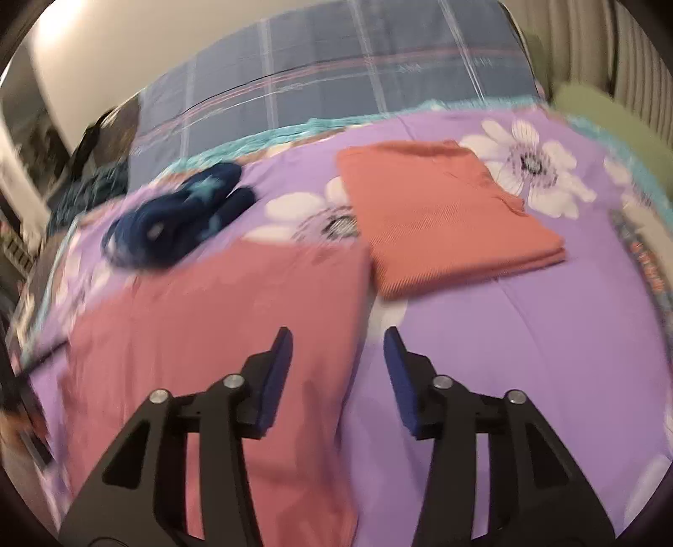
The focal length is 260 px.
Tell me the distance from the viewpoint to the spot at (x=323, y=338). [centimeters] A rough figure will do.
Roughly 17cm.
the depth at the spot at (x=316, y=489), in centimeters? A rough figure will do.
Roughly 11cm.
Please report the distance between the lens and the spot at (x=240, y=126). [centimeters] A rough figure will do.
Roughly 65cm.
I want to know how far the spot at (x=424, y=223) is from the camera. [centimeters] A rough figure will do.
Roughly 22cm.
